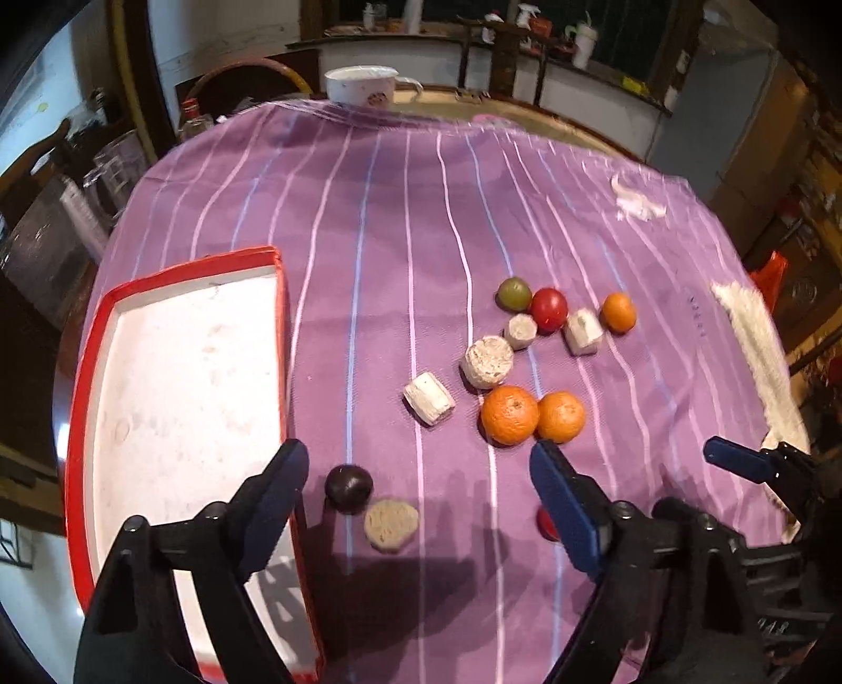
If the white mug were moved slightly leftward in the frame, would it get farther from the green fruit seen at (514, 294) in the image?
1) no
2) yes
Answer: 2
After a 180-degree roll of the camera about its lens axis, is the dark plum pictured to the left or right of the red fruit seen at (549, 310)?
1) left
2) right
Answer: 2
Trimming the picture strip by strip from its bottom, does the white mug survive longer than the chunk?
1) yes
2) no
Answer: 1
If the image were flipped so that left becomes right, which side of the dark plum would the green fruit seen at (514, 294) be on, left or right?
1) right
2) left
Answer: 2
To push the red fruit seen at (549, 310) away from the chunk, which side of the red fruit seen at (549, 310) does my hand go on, left or right, from the camera's view?
1) left
2) right
Answer: 1
Moving straight at a fixed speed, which of the chunk or the red fruit seen at (549, 310) would take the camera more seconds to touch?
1) the red fruit
2) the chunk
Answer: 1
